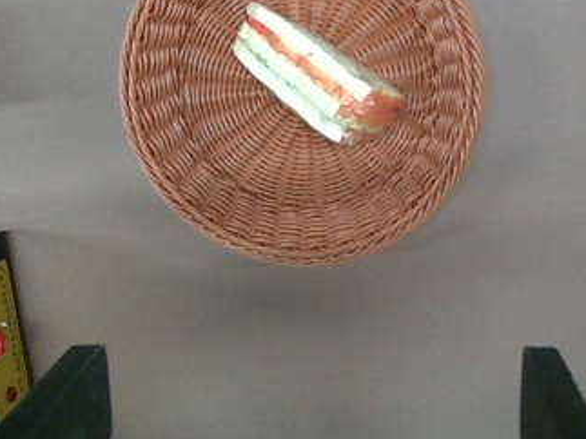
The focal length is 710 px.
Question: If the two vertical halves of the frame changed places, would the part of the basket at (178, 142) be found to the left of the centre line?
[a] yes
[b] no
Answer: [b] no

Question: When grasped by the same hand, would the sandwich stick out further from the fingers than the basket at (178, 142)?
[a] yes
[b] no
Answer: [b] no

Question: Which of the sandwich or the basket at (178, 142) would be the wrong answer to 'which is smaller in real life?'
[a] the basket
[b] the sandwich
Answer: [a] the basket

